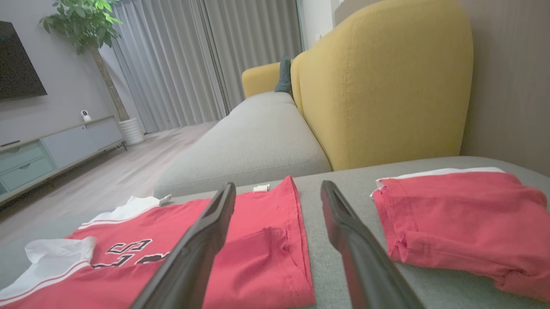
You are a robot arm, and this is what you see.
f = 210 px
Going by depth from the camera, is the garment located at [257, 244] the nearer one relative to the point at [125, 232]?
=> Yes.
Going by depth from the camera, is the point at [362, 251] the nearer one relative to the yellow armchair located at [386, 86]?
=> Yes.
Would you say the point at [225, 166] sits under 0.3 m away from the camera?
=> No.
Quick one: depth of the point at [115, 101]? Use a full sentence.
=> From the lens, the point at [115, 101] is about 297.3 cm away.
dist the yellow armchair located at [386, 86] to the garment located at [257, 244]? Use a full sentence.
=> In the real scene, the yellow armchair located at [386, 86] and the garment located at [257, 244] are separated by 42.7 cm, point to point.
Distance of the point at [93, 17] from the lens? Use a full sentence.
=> The range from the camera to the point at [93, 17] is 249.2 cm.
